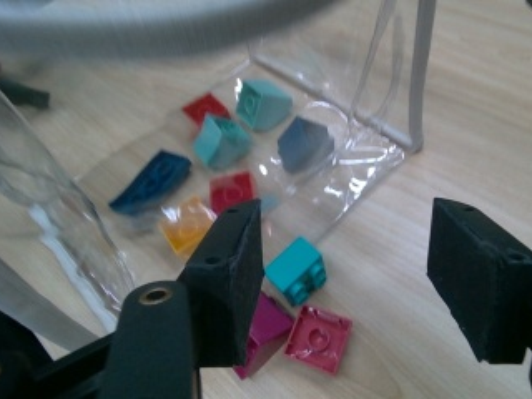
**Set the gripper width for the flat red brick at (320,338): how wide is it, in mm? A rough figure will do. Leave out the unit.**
33

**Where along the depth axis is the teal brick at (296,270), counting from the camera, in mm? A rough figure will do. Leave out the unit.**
209

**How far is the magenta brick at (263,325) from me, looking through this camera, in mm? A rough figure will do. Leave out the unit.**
206

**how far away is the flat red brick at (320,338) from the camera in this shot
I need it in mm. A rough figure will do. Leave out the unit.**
210

